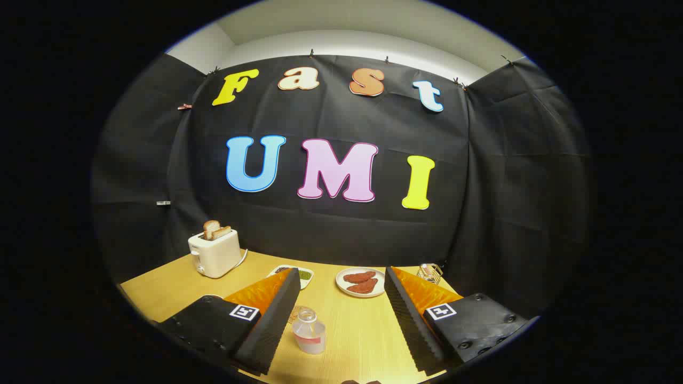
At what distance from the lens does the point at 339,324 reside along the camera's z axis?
1.178ft

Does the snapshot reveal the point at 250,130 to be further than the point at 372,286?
Yes

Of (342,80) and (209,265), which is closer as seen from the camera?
(209,265)

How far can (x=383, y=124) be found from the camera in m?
0.782

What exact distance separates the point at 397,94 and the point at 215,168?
3.592 ft

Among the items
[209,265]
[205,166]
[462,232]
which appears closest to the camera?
[209,265]

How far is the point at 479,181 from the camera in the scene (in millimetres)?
779

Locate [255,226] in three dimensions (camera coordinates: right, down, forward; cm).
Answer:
(-43.9, 15.3, 76.1)

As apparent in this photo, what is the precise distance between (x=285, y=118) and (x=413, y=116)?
26.03 inches

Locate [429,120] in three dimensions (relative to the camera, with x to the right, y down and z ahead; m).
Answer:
(0.462, -0.500, 0.797)

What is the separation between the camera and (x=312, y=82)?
73.9cm

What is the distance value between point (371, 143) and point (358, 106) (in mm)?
237

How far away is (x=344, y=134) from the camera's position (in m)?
0.770

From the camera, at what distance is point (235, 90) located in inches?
27.61

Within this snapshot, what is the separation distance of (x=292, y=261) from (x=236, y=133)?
2.605ft

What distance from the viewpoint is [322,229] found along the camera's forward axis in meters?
0.782

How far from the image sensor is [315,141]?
2.486 ft

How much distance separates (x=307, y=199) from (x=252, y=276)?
1.469ft

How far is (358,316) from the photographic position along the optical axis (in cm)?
40.1

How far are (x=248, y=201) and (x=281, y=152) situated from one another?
0.312m

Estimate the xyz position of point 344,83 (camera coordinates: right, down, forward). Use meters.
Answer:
(-0.004, -0.719, 0.751)

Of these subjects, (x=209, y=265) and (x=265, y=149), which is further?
(x=265, y=149)

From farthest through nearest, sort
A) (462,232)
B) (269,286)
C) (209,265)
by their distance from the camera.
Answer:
1. (462,232)
2. (209,265)
3. (269,286)
